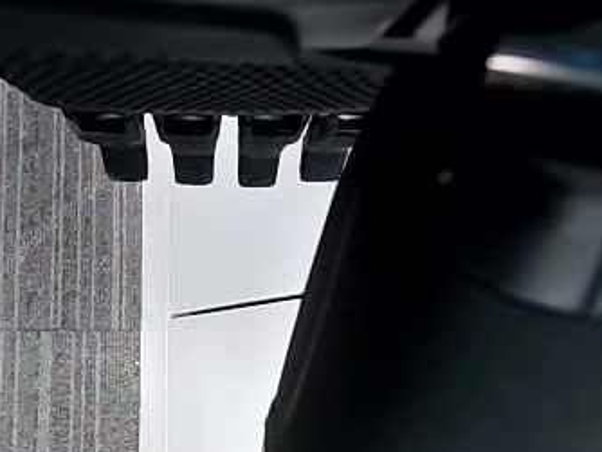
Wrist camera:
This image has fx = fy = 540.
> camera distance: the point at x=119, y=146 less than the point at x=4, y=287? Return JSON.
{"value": true}
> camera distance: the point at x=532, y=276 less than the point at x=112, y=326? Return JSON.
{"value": true}
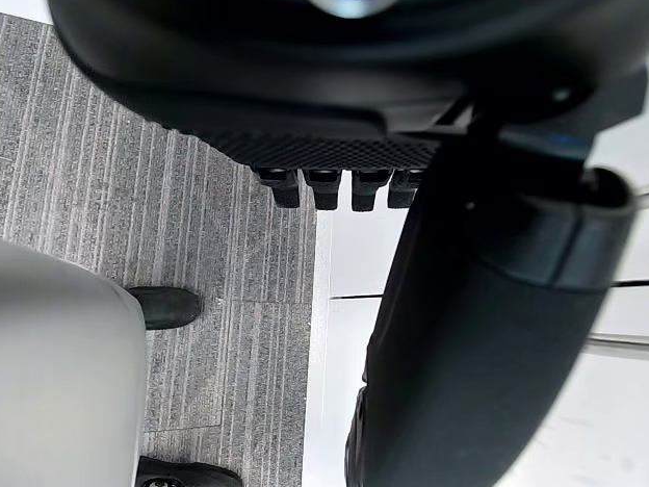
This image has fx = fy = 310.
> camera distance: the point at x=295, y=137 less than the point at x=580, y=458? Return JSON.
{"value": true}
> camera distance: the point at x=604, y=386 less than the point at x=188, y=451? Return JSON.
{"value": true}
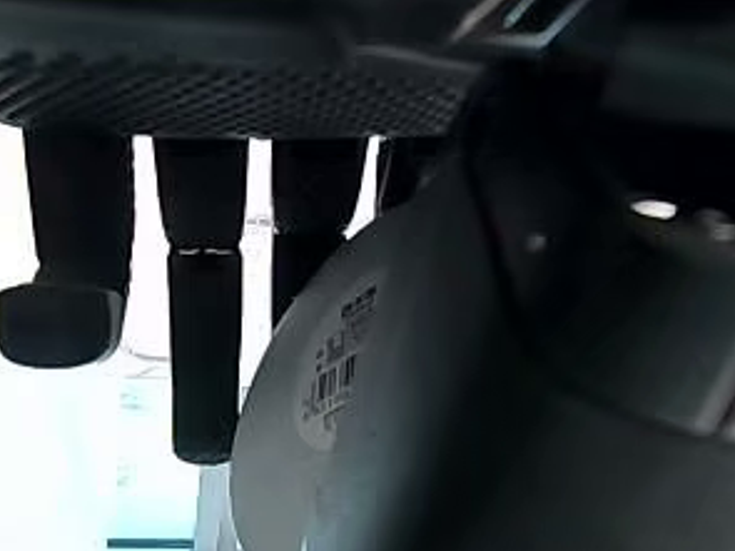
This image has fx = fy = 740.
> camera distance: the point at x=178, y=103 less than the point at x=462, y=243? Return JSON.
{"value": false}
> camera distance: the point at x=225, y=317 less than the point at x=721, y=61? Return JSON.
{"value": false}
